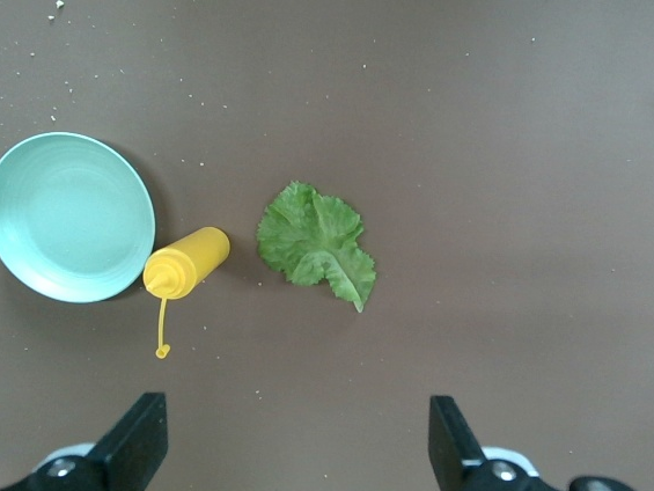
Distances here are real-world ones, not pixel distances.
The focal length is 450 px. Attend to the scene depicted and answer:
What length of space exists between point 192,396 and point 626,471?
0.585 metres

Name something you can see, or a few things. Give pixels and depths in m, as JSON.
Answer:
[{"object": "yellow squeeze bottle", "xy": [186, 262], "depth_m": 0.405}, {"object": "green lettuce leaf", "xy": [316, 244], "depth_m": 0.530}, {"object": "mint-green plate", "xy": [68, 217], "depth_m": 0.536}]

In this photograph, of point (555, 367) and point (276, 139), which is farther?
point (555, 367)

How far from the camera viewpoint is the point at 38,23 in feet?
1.627

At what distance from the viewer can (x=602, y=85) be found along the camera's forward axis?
491mm

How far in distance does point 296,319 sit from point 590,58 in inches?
17.71

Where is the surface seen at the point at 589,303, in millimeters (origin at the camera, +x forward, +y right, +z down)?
(544, 323, 72)

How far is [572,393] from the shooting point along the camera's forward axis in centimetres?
56.9

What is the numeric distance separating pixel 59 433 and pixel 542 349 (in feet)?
2.117

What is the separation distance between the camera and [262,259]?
54.5 centimetres

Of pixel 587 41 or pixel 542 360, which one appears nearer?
pixel 587 41

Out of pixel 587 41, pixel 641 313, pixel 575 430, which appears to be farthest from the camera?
pixel 575 430

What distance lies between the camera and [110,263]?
1.793 feet

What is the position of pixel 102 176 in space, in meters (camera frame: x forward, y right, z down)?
(0.523, -0.263, -0.081)

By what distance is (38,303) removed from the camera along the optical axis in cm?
56.6

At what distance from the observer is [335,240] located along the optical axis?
1.732 feet

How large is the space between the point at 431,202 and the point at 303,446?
36.1 cm

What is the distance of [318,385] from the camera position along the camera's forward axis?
1.893 feet
